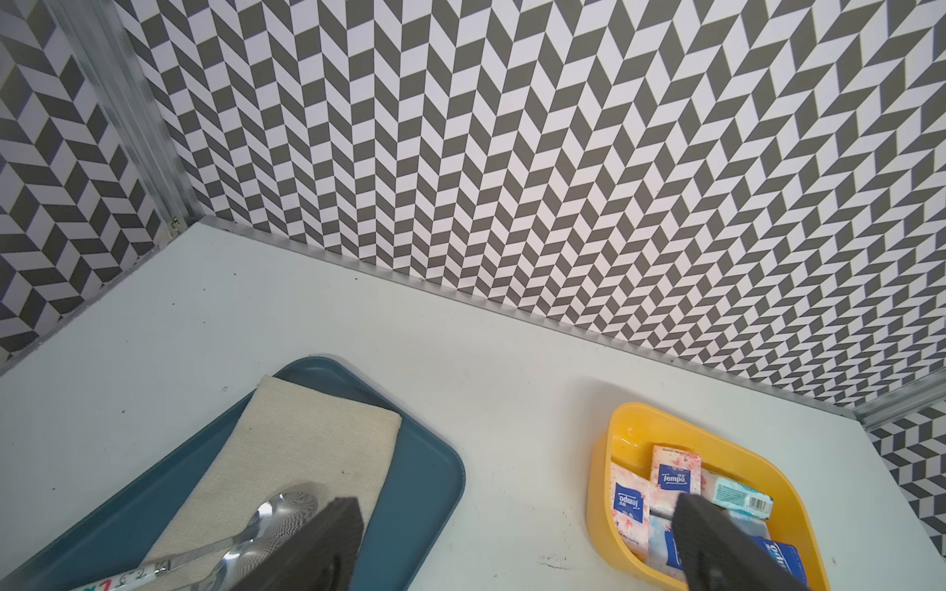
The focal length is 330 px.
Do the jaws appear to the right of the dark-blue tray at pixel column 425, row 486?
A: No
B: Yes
B
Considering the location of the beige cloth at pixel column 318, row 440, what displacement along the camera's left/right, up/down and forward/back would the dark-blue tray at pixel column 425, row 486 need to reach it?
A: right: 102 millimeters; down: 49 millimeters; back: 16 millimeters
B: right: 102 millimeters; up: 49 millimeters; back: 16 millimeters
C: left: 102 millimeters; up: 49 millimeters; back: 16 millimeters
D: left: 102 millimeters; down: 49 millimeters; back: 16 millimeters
C
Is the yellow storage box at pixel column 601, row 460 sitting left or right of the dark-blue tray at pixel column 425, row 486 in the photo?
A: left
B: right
B
